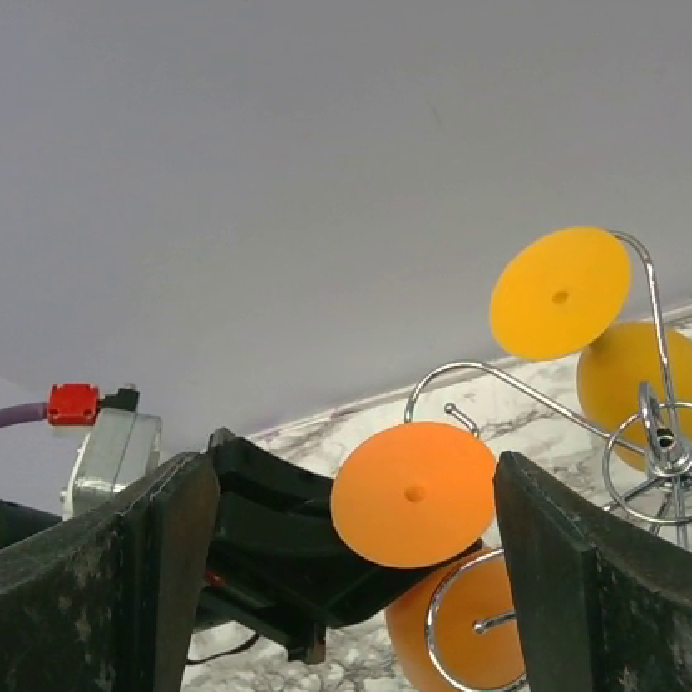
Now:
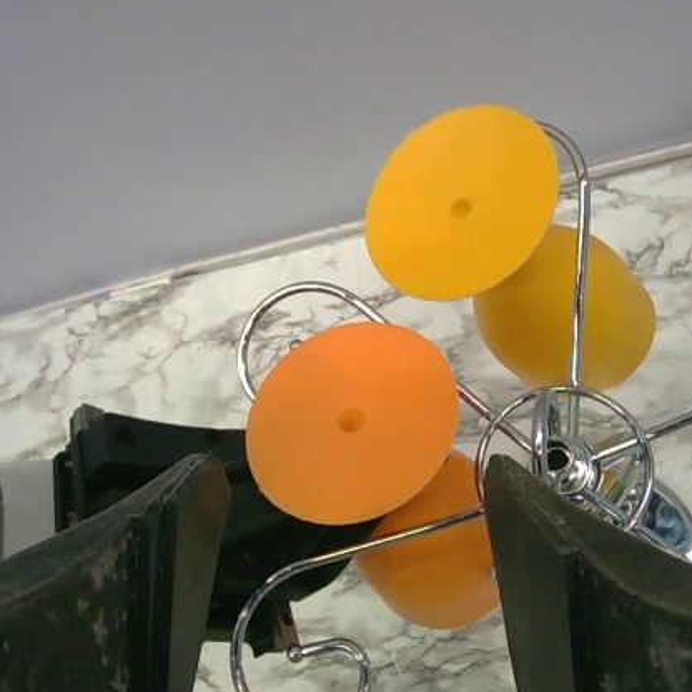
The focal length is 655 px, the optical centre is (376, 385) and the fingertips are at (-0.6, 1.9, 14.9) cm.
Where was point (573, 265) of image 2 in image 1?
[655, 337]
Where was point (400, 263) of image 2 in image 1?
[514, 338]
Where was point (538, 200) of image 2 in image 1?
[616, 285]
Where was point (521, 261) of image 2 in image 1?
[605, 327]
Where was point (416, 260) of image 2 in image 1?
[526, 335]
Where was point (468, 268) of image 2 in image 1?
[565, 336]
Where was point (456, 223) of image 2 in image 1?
[556, 308]
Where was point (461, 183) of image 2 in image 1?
[560, 280]
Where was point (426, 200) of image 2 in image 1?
[534, 295]
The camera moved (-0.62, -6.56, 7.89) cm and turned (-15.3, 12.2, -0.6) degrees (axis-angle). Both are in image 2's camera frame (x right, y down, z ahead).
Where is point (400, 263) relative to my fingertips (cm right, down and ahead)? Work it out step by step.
Same point in image 1: (514, 338)
Lens distortion: small
Without the rotation = (514, 338) rotated by (15.3, -12.2, 0.6) degrees = (377, 158)
Parallax in y = 158 - 263 = -105 px
Pixels from centre = 158 - 385 = -227 px
Depth = (focal length * move down - pixels from centre * move ahead) / parallax = (655 * (-6.56) - (-227) * 7.89) / (-105) = (-4296.8 - (-1791.03)) / (-105) = -2505.77 / (-105) = 23.9 cm
Right of the camera = (x - centre x) * depth / focal length = (400 - 376) * 23.9 / 655 = 0.9 cm
Down from the camera = (y - centre y) * depth / focal length = (263 - 385) * 23.9 / 655 = -4.5 cm
Offset = (right, down, depth) - fingertips = (0.9, -4.5, 23.9) - (-0.6, 1.9, 14.9) = (1.5, -6.4, 9.0) cm
Between the fingers? no
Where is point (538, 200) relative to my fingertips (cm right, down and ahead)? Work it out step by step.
Same point in image 1: (616, 285)
Lens distortion: small
Without the rotation = (616, 285) rotated by (15.3, -12.2, 0.6) degrees = (481, 106)
Parallax in y = 106 - 200 = -94 px
Pixels from centre = 106 - 385 = -279 px
Depth = (focal length * move down - pixels from centre * move ahead) / parallax = (655 * (-6.56) - (-279) * 7.89) / (-94) = (-4296.8 - (-2201.31)) / (-94) = -2095.49 / (-94) = 22.3 cm
Right of the camera = (x - centre x) * depth / focal length = (538 - 376) * 22.3 / 655 = 5.5 cm
Down from the camera = (y - centre y) * depth / focal length = (200 - 385) * 22.3 / 655 = -6.3 cm
Offset = (right, down, depth) - fingertips = (5.5, -6.3, 22.3) - (-0.6, 1.9, 14.9) = (6.1, -8.2, 7.4) cm
Between the fingers? no
